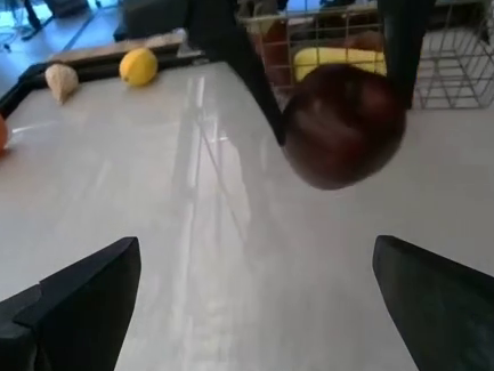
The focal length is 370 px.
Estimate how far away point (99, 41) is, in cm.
314.0
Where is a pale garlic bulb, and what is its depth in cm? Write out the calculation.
Location: (63, 82)
Edges: (51, 90), (72, 69)
Apparent size = √((72 - 51)² + (90 - 69)²) = 30 px
Physical size ≈ 4.7 cm
Distance = focal length × physical size / apparent size = 370 × 4.7 / 30 = 58.0 cm
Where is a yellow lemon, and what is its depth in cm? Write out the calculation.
Location: (139, 63)
Edges: (138, 49), (138, 86)
Apparent size = 86 - 49 = 37 px
Physical size ≈ 5.5 cm
Distance = focal length × physical size / apparent size = 370 × 5.5 / 37 = 55.0 cm
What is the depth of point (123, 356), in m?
0.253
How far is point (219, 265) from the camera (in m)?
0.297
